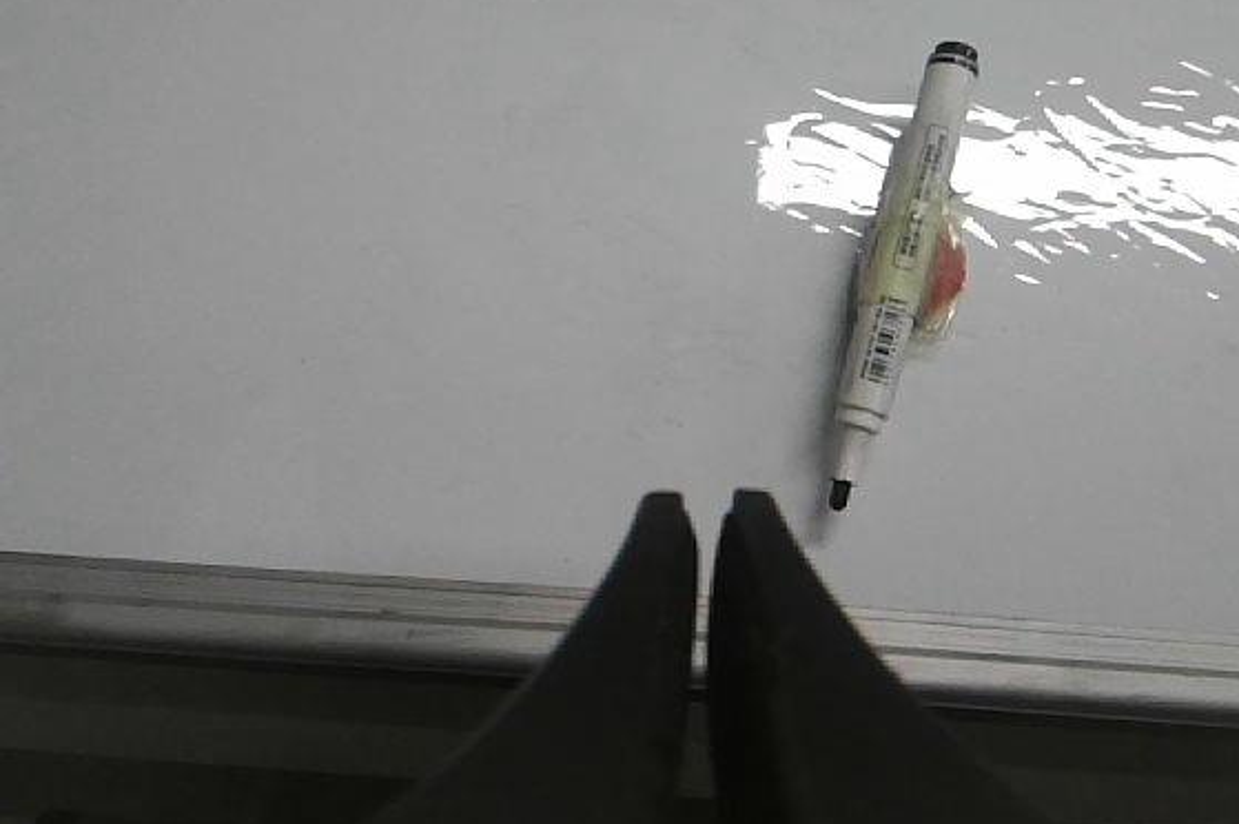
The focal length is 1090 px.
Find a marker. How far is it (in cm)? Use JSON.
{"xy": [914, 258], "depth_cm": 29.6}
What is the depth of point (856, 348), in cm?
29.0
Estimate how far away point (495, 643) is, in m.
0.27
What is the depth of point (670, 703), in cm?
7.6
